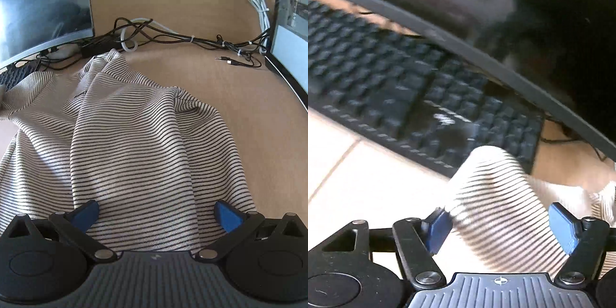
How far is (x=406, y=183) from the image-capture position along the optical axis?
0.752 ft

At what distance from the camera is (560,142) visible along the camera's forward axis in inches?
14.05

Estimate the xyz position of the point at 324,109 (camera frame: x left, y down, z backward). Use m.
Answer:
(0.144, -0.044, -0.218)

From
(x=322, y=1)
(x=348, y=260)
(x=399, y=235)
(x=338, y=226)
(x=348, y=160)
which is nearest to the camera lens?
(x=348, y=260)

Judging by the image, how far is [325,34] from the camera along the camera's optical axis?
0.816ft

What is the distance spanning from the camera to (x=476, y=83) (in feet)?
0.916

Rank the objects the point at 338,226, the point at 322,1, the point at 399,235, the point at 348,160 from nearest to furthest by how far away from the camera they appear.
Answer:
1. the point at 399,235
2. the point at 338,226
3. the point at 348,160
4. the point at 322,1

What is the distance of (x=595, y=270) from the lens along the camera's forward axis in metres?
0.061

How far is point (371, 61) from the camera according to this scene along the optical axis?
0.824ft

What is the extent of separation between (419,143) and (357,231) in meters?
0.145

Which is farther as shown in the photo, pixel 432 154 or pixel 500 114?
pixel 500 114

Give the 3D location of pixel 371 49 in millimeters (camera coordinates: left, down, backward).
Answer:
(113, -122, -257)

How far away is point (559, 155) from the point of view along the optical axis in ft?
1.124

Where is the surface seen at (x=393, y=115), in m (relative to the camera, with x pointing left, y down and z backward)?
(0.069, -0.038, -0.234)

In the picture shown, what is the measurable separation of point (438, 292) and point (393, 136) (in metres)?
0.185

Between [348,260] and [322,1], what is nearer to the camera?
[348,260]

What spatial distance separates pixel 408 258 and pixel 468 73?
0.813 ft

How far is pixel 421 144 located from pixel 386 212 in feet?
0.234

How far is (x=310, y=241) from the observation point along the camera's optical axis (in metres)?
0.163

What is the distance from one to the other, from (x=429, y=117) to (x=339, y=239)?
0.573 feet

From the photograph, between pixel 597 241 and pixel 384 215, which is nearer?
pixel 597 241

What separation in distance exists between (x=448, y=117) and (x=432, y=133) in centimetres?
2.7

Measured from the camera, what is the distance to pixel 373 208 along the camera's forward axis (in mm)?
203
